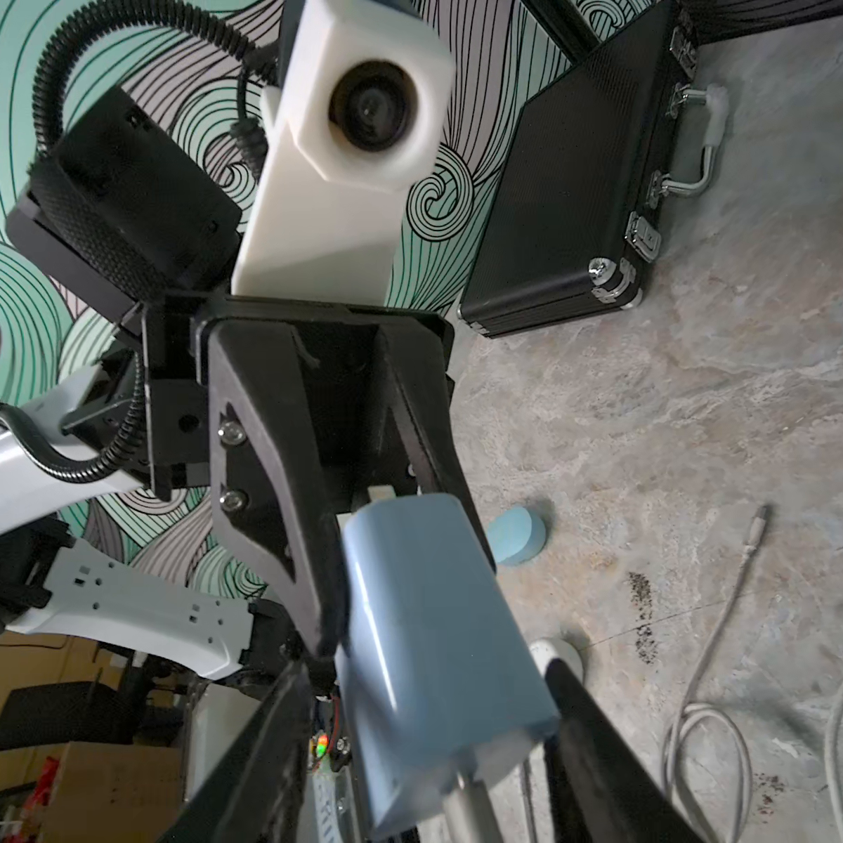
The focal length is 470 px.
How far are you from the pale blue rounded block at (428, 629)? Measure from the fingertips. Use centimetres.
about 2.4 centimeters
